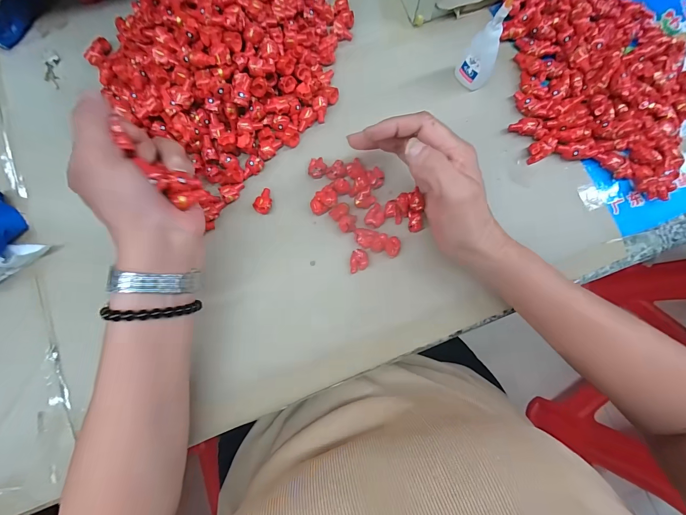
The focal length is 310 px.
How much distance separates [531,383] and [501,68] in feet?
3.16

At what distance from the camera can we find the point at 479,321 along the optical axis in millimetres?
313

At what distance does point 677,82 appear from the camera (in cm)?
32.7

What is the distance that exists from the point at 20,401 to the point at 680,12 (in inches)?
31.60

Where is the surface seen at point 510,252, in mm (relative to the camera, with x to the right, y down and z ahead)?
(138, -4, 257)

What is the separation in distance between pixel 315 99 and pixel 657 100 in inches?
13.76

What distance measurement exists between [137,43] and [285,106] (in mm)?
164

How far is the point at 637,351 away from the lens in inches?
9.45

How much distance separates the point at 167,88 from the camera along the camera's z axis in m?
0.30

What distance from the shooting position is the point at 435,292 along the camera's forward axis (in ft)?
1.03

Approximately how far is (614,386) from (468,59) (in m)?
0.33

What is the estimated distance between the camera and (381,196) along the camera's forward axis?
1.064 ft

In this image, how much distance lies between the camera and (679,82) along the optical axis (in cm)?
32.8

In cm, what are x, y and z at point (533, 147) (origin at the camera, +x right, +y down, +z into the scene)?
(19.6, -11.4, 32.2)

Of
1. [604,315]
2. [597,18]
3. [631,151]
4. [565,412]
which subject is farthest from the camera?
[565,412]

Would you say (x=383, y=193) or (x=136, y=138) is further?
(x=383, y=193)

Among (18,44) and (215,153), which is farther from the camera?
(18,44)

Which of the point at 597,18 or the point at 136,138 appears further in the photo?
the point at 597,18

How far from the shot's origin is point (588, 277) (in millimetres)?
321

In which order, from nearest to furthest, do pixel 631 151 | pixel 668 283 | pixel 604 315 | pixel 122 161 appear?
1. pixel 122 161
2. pixel 604 315
3. pixel 631 151
4. pixel 668 283

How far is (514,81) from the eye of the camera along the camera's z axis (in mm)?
345

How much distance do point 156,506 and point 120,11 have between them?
0.53 meters

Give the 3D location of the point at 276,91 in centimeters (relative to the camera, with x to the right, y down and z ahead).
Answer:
(-7.0, -17.6, 33.0)
